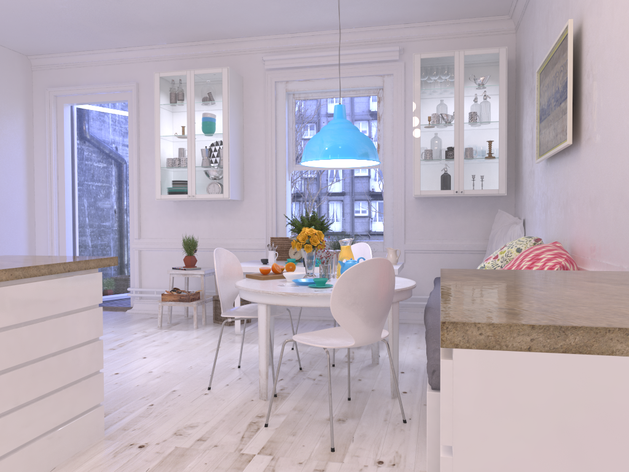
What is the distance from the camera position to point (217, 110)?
5.43 m

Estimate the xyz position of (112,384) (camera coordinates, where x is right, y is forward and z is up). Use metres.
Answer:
(-1.26, 3.40, -0.93)

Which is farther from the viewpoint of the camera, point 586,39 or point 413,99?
point 413,99

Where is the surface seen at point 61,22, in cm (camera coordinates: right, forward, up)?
(-243, 523, 205)

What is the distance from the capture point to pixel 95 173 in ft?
22.2

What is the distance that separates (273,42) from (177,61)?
1106 mm

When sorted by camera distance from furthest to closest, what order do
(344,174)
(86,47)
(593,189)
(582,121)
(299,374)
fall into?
(344,174)
(86,47)
(299,374)
(582,121)
(593,189)

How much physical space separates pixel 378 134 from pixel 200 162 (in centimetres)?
183

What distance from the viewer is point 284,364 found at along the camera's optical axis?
3847mm

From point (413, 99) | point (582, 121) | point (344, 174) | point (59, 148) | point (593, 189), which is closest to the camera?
point (593, 189)

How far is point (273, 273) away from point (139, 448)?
1.51 metres

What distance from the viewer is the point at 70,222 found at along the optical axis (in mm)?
6460

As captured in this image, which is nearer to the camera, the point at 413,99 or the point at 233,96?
the point at 413,99

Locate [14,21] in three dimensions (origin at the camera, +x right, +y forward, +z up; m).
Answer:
(-2.86, 5.19, 2.05)

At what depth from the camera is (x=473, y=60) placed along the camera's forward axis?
4.87m

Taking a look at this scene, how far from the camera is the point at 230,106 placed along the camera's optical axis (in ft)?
17.8

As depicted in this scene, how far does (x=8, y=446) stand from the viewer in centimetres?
201

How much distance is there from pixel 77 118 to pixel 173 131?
1787 millimetres

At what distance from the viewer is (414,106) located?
16.4 feet

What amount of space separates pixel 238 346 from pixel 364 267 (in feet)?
7.41

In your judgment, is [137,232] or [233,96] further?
[137,232]

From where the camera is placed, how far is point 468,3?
15.9 ft

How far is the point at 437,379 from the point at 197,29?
460cm
